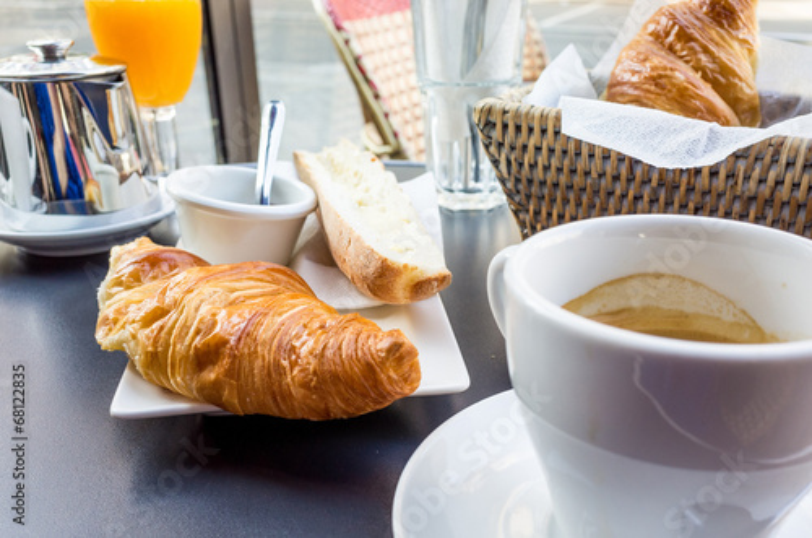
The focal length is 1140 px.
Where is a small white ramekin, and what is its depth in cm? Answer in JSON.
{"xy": [237, 213], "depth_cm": 58.1}
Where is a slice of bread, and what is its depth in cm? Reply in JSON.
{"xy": [372, 225], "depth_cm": 61.6}
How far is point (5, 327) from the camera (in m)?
0.571
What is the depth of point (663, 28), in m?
0.684
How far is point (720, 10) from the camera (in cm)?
68.9
